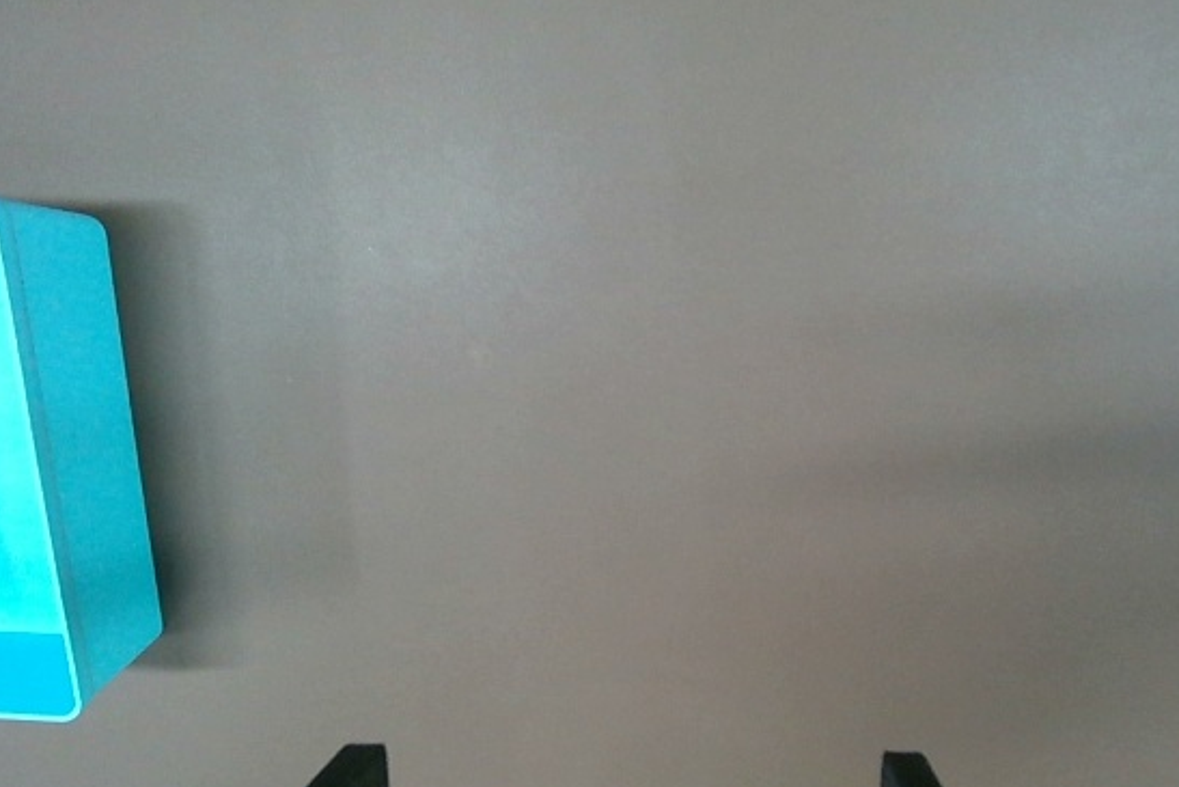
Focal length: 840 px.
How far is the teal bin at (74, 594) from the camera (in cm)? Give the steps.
Real span ≈ 31.3 cm
Opposite edges: (76, 214), (76, 714)
Span in the image = 714 - 214 = 500 px
Depth = focal length · real span / span in the image = 840 · 31.3 / 500 = 52.6 cm
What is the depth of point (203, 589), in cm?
61.0
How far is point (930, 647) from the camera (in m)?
0.610
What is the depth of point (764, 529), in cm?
58.8
